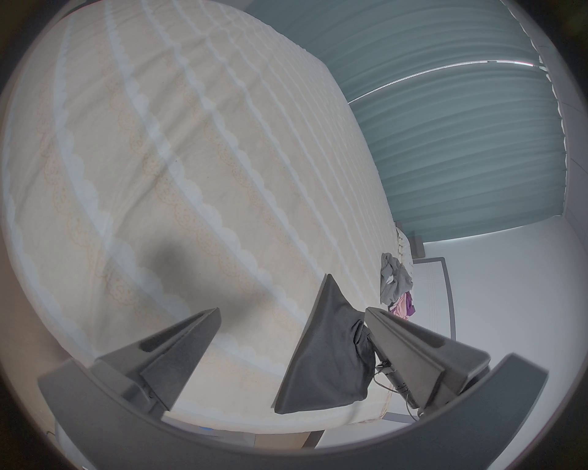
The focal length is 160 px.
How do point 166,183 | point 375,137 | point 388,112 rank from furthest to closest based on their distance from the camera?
point 375,137, point 388,112, point 166,183

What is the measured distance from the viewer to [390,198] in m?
1.50

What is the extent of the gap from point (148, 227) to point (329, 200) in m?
0.30

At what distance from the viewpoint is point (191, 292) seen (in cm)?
11.3

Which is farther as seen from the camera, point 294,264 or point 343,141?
point 343,141

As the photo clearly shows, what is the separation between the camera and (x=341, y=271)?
1.042 ft

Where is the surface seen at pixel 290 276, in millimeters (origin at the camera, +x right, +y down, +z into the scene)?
(-4, 54, 205)

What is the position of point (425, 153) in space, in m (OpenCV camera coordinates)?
(1.173, -0.723, 1.054)

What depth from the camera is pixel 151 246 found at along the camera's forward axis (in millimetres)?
95

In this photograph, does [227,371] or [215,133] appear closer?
[227,371]

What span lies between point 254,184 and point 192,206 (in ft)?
0.26

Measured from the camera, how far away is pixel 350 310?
29.7 centimetres

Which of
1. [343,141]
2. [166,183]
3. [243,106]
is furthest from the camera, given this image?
[343,141]

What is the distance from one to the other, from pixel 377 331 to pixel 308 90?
569mm

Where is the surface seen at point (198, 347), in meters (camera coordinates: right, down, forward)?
(-0.051, 0.060, 0.067)

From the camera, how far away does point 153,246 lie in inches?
3.79

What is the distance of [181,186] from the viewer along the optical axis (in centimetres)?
11.8

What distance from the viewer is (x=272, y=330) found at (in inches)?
6.61

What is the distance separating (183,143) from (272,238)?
141mm

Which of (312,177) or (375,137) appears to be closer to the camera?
(312,177)

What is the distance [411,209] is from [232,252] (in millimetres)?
1890

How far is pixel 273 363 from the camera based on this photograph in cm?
15.8

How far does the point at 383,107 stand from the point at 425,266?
5.078 ft
